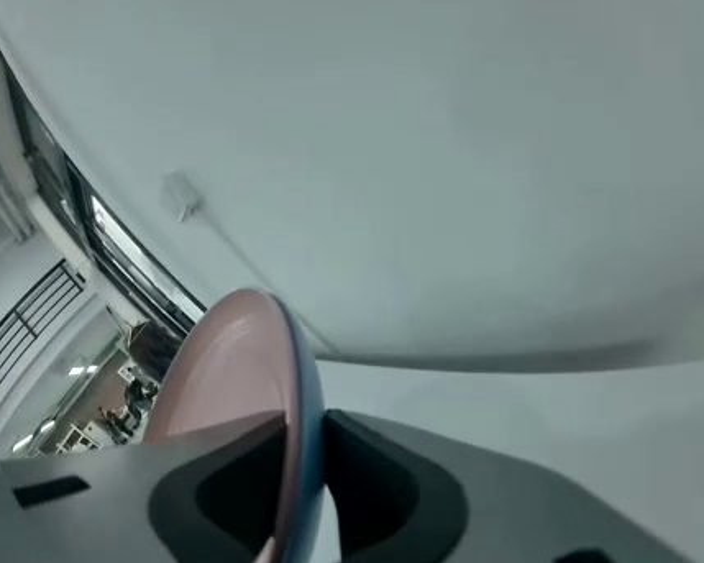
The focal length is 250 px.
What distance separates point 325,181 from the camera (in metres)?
0.329

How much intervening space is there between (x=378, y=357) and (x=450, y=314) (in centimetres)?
23.9

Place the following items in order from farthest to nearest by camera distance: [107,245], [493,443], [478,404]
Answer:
[107,245] → [478,404] → [493,443]

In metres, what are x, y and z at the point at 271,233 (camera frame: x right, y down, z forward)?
(-0.149, -0.090, 0.442)

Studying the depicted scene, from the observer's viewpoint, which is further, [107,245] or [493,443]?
[107,245]

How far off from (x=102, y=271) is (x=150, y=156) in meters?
4.104

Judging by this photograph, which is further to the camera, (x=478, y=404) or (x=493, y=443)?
(x=478, y=404)

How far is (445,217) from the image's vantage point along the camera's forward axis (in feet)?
0.968

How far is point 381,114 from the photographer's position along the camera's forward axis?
24.5 cm

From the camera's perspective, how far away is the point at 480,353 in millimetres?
415

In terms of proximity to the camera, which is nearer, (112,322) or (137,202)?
(137,202)

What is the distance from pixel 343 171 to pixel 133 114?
48.3 centimetres

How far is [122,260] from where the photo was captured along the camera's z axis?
6.344ft

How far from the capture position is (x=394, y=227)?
33.5cm

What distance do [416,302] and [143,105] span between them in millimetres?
635

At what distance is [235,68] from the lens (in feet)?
0.814

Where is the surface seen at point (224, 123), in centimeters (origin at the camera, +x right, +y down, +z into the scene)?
(-19.0, -24.7, 31.4)

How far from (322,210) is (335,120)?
13.3cm

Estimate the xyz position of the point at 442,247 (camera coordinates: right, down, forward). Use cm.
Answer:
(12.0, -4.6, 32.2)

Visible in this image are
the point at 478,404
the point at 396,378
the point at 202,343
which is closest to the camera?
the point at 202,343

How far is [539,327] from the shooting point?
0.321 m

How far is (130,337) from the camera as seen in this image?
2.414 m

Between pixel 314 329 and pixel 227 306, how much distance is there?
0.434 m
